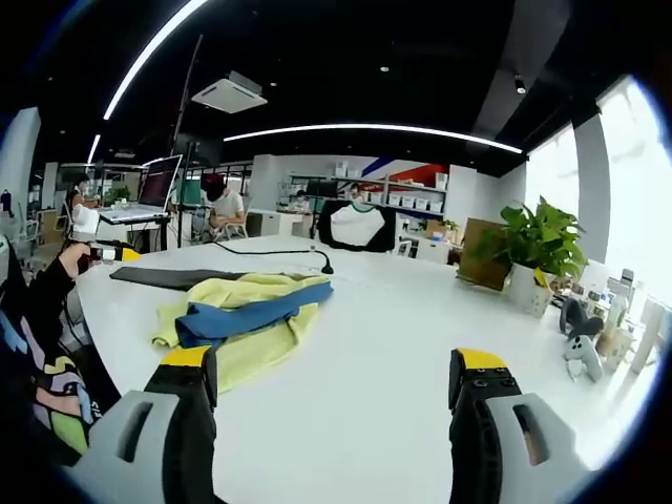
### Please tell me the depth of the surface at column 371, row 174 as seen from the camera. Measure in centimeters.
541.7 cm

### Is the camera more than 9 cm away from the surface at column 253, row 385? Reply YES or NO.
YES

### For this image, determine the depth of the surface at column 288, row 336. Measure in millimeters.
301 mm

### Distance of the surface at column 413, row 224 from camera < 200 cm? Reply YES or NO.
NO

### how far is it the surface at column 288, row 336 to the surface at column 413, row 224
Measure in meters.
3.475 m

